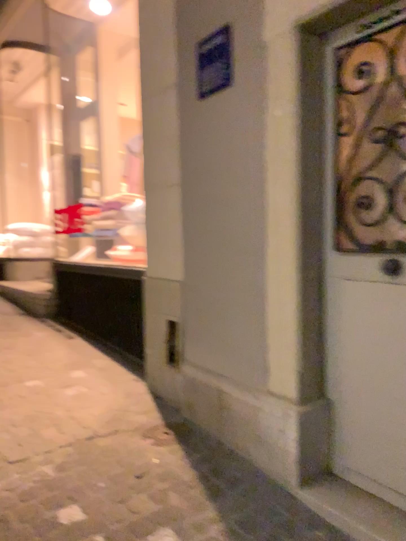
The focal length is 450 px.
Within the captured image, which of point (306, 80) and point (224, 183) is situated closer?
point (306, 80)

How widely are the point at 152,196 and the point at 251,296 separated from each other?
88 centimetres

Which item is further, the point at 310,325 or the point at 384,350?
the point at 310,325

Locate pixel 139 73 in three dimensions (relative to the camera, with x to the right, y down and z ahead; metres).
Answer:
(-0.35, -1.08, 2.57)

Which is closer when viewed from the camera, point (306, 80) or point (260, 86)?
point (306, 80)

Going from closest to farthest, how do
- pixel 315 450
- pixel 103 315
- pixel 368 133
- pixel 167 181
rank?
1. pixel 368 133
2. pixel 315 450
3. pixel 167 181
4. pixel 103 315

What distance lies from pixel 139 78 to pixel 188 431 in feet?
6.39

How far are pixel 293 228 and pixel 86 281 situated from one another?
8.03 feet

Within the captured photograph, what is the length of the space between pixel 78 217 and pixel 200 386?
2.39 metres

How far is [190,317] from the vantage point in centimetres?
246

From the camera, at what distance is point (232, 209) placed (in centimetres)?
212

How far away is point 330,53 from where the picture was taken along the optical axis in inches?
67.4

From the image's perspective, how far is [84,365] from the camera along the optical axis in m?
3.10

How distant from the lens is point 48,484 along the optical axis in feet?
6.07

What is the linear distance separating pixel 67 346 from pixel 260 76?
244 cm

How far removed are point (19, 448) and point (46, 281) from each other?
7.68 ft

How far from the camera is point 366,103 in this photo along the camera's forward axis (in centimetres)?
167

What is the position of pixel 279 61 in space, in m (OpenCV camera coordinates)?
(0.31, -0.82, 1.84)

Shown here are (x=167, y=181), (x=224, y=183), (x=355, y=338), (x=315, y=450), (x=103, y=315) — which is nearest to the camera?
(x=355, y=338)

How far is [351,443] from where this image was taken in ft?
5.86

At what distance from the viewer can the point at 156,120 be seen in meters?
2.51

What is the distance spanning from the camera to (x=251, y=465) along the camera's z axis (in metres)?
2.01

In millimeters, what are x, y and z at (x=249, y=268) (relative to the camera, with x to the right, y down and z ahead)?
(214, 17, 2045)
